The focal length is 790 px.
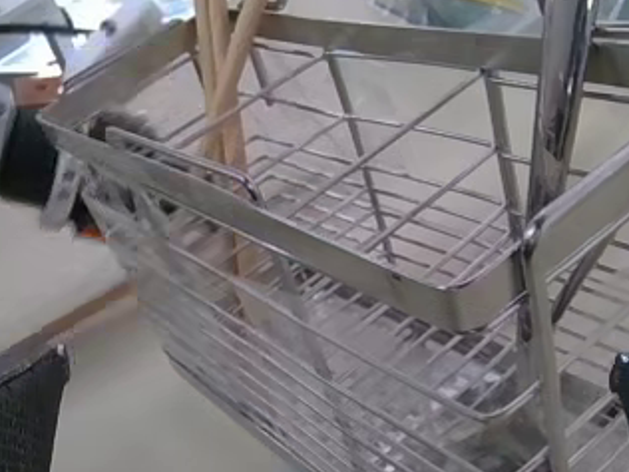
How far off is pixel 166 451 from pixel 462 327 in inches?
8.43

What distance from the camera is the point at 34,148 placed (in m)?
0.36

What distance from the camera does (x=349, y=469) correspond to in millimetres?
248

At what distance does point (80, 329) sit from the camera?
421mm

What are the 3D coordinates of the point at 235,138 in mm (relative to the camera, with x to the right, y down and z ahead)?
(-30, -36, 297)

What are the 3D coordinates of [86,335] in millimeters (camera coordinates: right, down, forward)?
(-124, 54, 415)

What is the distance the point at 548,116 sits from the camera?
7.54 inches

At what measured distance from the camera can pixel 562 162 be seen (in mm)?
195

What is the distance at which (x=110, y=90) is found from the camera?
28.3 cm

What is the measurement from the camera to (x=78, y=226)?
40.7 centimetres

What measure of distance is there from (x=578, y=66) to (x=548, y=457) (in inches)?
3.37

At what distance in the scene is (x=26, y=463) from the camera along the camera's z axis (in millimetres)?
80

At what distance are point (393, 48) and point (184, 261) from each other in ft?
0.30

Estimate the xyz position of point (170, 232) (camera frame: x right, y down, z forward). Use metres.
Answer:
(-0.047, -0.001, 0.254)

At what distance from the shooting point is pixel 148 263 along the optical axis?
0.938 feet
